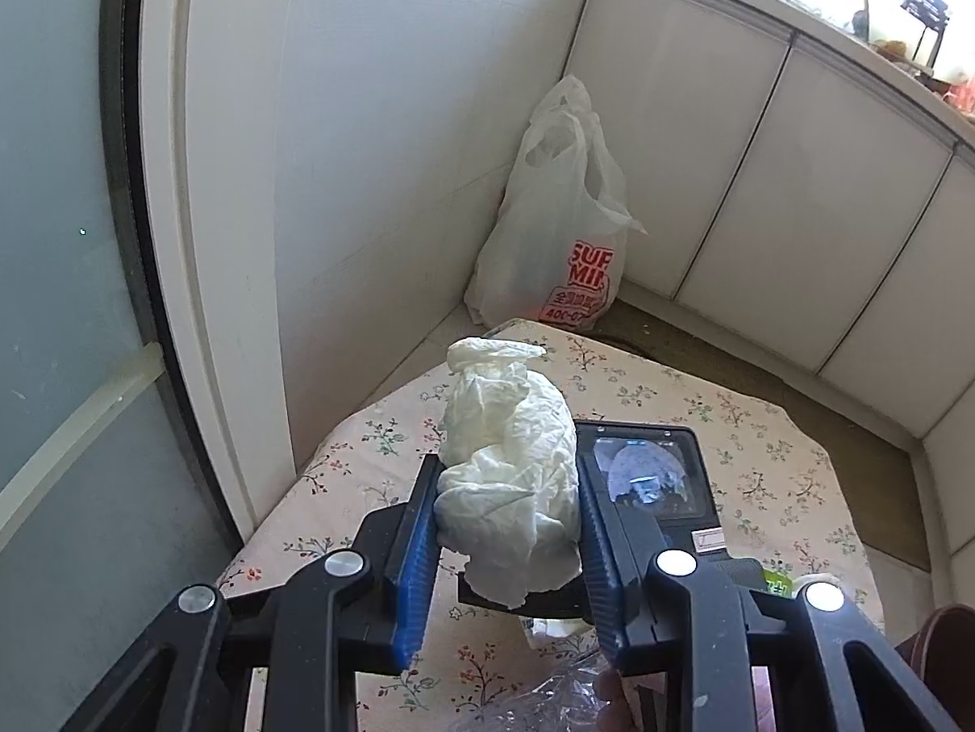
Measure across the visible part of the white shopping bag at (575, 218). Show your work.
Physical span: about 23.6 cm
Edge pixels: (505, 192), (626, 238)
Apparent span = sqrt((626 - 505)^2 + (238 - 192)^2) = 129 px
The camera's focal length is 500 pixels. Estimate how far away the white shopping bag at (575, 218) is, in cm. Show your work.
Distance from the camera = focal length * physical span / apparent span = 500 * 23.6 / 129 = 91.5 cm
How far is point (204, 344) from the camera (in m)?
0.213
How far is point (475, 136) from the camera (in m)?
0.694
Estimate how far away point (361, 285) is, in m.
0.598
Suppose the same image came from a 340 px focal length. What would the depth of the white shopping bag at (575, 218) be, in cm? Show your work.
Distance from the camera = focal length * physical span / apparent span = 340 * 23.6 / 129 = 62.2 cm
